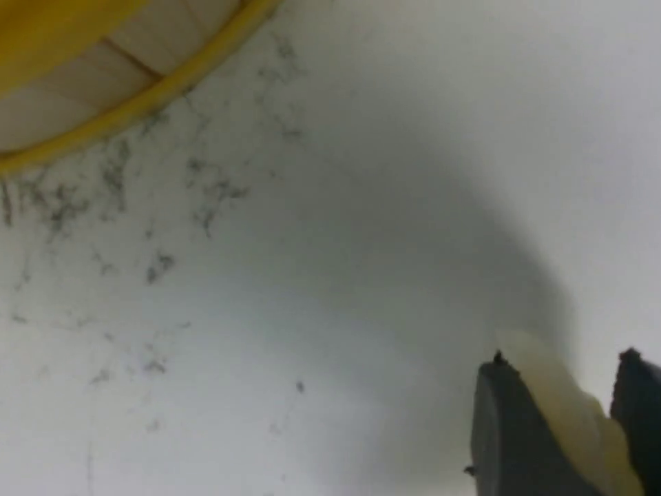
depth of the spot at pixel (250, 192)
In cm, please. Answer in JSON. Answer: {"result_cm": 12.5}
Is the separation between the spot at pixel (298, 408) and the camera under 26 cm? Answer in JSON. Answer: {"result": true}
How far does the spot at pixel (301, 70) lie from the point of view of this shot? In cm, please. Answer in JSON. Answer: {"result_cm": 12.3}
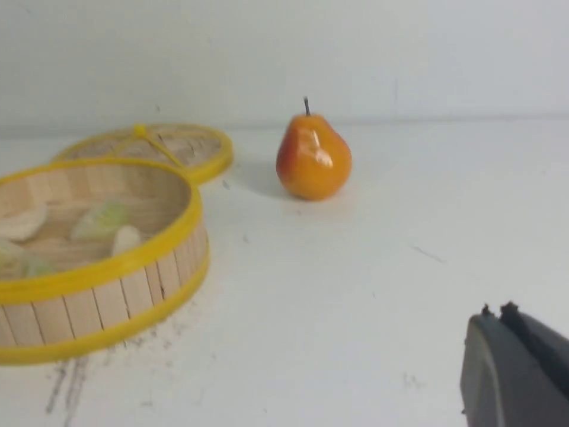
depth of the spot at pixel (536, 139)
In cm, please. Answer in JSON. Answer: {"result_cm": 69.1}
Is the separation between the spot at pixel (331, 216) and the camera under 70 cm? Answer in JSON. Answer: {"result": true}
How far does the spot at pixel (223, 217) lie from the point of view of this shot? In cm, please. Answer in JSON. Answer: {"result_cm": 54.8}
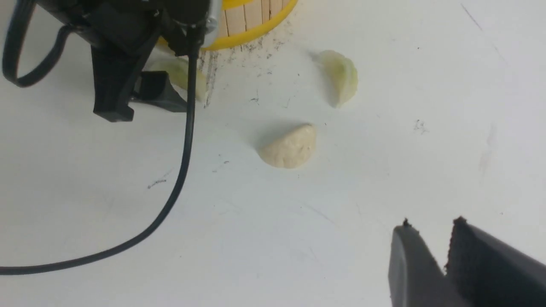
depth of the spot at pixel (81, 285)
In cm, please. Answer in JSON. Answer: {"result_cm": 31.2}
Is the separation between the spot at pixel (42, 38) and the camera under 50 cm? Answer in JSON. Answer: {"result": true}
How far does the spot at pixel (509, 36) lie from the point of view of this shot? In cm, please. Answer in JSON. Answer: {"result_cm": 42.2}
